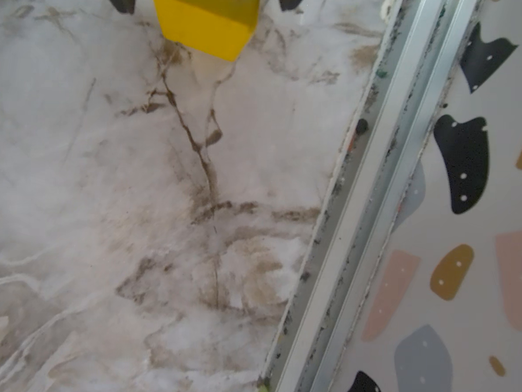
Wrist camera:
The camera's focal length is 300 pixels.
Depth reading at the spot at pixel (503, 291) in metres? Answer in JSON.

{"value_m": 0.144}

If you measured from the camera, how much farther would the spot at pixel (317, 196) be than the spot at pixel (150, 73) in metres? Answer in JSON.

{"value_m": 0.028}

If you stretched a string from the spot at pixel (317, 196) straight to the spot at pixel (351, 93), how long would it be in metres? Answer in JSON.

{"value_m": 0.043}

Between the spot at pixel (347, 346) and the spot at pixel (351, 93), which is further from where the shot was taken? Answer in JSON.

{"value": "spot at pixel (347, 346)"}

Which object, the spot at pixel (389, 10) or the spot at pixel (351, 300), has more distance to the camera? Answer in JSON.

{"value": "spot at pixel (351, 300)"}

